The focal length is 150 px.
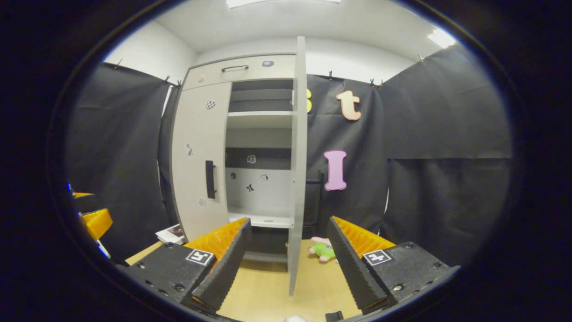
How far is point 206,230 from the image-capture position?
0.51 meters

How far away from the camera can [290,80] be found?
0.49 metres

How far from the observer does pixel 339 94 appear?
3.436 feet

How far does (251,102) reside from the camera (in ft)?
2.57

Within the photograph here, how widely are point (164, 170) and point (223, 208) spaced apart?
91.5cm

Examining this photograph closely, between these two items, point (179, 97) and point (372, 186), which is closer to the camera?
point (179, 97)

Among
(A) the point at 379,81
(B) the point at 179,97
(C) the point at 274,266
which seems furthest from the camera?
(A) the point at 379,81

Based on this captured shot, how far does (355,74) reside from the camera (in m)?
1.06

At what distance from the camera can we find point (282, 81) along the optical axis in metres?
0.50

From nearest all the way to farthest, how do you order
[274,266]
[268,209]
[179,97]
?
[179,97] < [274,266] < [268,209]

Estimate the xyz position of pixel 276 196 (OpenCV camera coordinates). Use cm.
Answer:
(-5.6, 23.3, 83.3)

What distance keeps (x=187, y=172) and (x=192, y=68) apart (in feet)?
1.82

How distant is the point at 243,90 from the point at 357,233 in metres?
0.70

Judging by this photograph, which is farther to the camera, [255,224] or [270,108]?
[270,108]

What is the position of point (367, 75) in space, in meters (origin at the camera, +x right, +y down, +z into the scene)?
(0.770, -0.929, 1.053)

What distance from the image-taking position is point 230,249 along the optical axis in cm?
8.7

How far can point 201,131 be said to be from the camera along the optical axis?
481 millimetres

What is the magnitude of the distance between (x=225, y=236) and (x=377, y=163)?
3.872ft

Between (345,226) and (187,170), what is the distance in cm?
56.6

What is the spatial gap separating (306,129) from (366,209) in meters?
1.11

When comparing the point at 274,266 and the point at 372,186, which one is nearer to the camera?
the point at 274,266

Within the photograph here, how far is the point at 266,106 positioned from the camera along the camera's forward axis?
78.1cm

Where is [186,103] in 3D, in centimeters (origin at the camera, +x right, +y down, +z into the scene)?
(-41.3, -27.2, 47.5)
